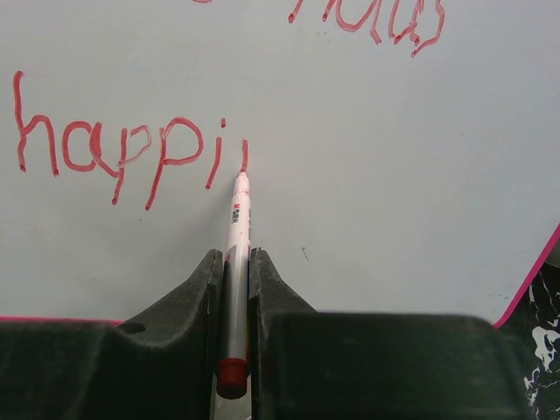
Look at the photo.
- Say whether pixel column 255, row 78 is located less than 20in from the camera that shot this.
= yes
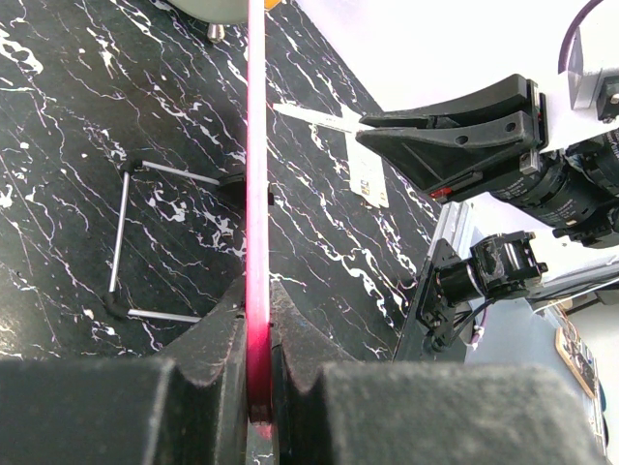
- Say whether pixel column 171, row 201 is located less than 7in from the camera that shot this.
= no
